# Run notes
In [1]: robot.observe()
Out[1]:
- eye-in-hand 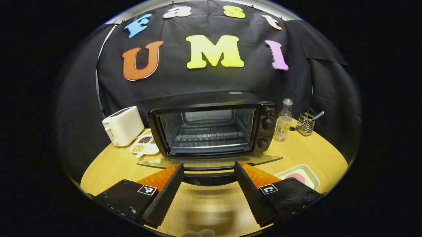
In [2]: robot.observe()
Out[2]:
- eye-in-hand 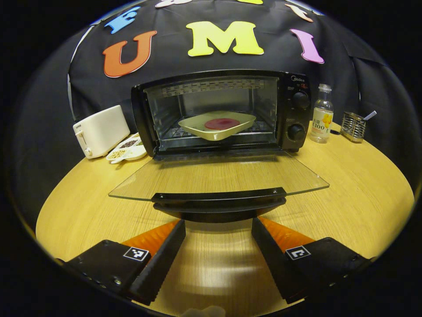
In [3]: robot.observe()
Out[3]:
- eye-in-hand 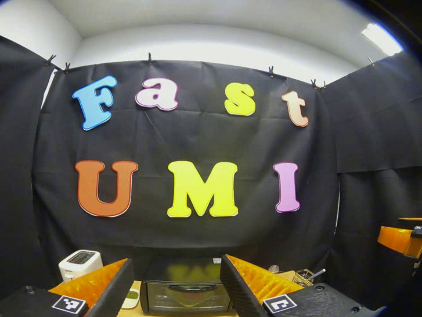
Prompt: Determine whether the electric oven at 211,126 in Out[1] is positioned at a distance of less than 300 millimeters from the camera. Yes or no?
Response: no

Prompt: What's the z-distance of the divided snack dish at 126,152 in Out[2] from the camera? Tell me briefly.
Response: Estimated at 340 millimeters.

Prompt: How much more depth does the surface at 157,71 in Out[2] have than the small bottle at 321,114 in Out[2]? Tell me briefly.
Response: Something like 192 millimeters.

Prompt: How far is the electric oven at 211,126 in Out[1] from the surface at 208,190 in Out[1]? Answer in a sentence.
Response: They're about 271 millimeters apart.

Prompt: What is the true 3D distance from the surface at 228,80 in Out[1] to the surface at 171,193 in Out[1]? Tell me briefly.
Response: approx 575 millimeters

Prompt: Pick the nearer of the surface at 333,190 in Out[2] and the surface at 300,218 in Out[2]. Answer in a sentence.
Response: The surface at 300,218 in Out[2] is nearer.

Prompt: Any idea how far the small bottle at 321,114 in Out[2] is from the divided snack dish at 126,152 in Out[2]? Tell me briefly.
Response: approx 525 millimeters

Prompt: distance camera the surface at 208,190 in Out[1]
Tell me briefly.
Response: Maybe 194 millimeters.

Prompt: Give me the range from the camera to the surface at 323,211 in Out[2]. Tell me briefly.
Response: About 132 millimeters from the camera.

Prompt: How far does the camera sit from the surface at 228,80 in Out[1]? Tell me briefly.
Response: 526 millimeters or so.

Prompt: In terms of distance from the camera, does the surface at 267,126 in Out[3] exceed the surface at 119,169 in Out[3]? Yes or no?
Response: yes

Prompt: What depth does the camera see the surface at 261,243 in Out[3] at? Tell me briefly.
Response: About 789 millimeters from the camera.

